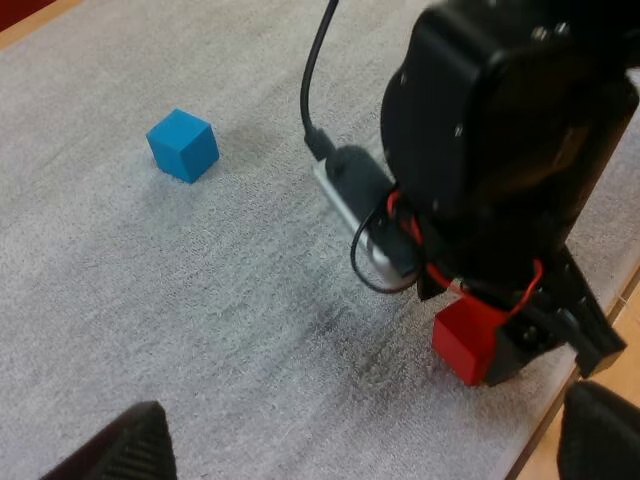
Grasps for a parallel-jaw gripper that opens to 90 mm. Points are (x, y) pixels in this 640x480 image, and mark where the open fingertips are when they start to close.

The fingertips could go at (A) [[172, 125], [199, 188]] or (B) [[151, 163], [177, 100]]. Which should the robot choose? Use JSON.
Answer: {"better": "A", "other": "slips"}

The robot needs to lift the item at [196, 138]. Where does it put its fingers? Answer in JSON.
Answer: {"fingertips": [[147, 145], [222, 171]]}

